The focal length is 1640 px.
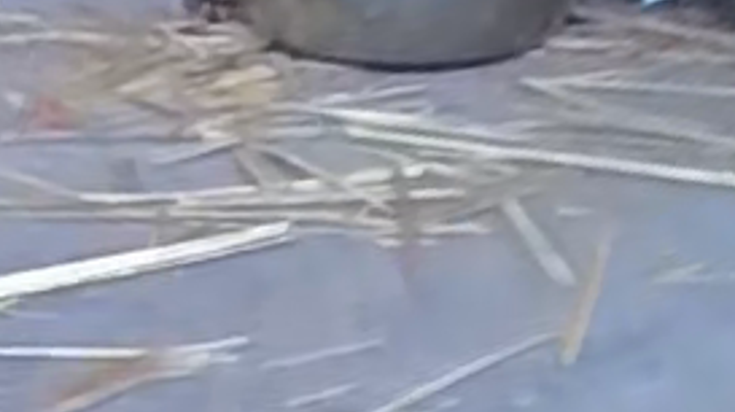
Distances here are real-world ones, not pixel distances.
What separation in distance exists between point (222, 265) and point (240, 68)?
37.1 cm

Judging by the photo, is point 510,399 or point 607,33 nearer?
point 510,399

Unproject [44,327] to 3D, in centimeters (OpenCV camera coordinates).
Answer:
(-19.4, 7.2, 99.4)

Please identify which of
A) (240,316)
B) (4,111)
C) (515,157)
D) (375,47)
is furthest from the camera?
(375,47)

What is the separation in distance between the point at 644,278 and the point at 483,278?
0.331ft

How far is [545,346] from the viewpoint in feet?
3.095

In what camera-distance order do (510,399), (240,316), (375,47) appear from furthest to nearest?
1. (375,47)
2. (240,316)
3. (510,399)

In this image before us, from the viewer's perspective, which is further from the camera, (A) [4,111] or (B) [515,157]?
(A) [4,111]

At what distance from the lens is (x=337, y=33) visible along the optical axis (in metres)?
1.421

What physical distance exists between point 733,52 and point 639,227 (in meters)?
0.316

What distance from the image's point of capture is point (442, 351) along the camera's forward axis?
94.6 centimetres

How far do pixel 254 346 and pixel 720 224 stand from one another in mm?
328

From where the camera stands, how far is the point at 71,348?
3.194ft

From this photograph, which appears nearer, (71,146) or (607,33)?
(71,146)

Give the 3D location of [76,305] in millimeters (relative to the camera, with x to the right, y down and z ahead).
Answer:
(-180, 61, 1023)

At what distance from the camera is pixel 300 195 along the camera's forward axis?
1124 mm

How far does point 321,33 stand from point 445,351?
0.528 metres

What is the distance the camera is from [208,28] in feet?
4.815

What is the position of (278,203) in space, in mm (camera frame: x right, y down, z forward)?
(-61, -2, 1122)

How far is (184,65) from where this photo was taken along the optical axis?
142.1 centimetres

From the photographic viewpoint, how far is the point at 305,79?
1322 mm

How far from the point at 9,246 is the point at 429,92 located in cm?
37.3

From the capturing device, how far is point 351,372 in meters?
0.939
